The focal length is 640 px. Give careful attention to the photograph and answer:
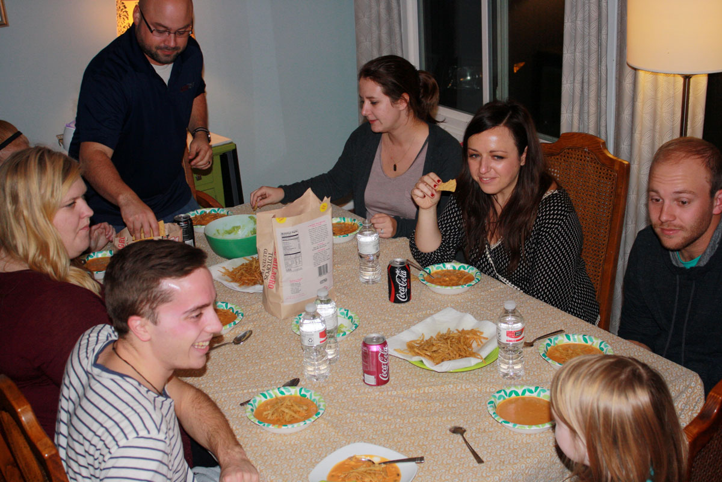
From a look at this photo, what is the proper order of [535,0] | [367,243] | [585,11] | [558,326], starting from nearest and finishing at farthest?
1. [558,326]
2. [367,243]
3. [585,11]
4. [535,0]

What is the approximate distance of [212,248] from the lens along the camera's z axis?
8.09 ft

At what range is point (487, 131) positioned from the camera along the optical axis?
2.25 m

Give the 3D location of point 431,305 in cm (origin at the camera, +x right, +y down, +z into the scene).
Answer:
(22, 20, 201)

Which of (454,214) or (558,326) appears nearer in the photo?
(558,326)

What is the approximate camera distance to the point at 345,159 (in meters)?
3.11

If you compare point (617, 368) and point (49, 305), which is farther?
point (49, 305)

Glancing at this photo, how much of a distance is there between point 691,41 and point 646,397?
5.40 ft

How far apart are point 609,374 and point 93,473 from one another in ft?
3.22

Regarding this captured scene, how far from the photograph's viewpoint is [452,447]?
1382 millimetres

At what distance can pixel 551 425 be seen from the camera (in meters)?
1.40

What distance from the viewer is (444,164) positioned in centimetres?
279

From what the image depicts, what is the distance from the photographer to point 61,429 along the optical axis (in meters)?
1.36

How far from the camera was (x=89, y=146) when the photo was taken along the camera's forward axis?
8.89 feet

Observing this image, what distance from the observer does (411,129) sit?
2863mm

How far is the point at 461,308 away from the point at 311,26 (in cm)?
325

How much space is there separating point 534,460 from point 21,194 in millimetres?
1443

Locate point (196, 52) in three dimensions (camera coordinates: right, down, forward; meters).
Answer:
(-0.81, -0.93, 3.15)

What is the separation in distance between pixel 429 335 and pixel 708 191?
893 mm

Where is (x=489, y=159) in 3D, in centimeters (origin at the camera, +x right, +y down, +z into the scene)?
(45, -29, 226)

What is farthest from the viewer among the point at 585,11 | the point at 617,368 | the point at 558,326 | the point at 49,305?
the point at 585,11

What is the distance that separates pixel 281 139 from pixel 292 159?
183 millimetres
